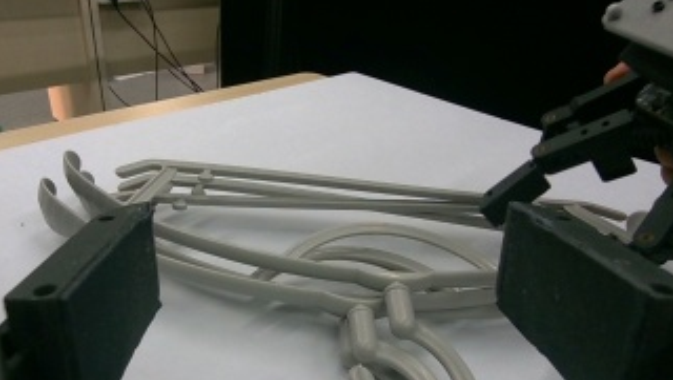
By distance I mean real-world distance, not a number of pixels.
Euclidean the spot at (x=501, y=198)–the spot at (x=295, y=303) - 13.1 cm
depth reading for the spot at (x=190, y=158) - 41.8 cm
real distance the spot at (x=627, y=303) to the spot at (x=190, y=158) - 39.3 cm
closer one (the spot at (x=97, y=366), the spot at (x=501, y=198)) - The spot at (x=97, y=366)
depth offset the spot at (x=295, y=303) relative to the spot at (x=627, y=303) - 18.4 cm
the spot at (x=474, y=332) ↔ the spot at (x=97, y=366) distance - 24.0 cm
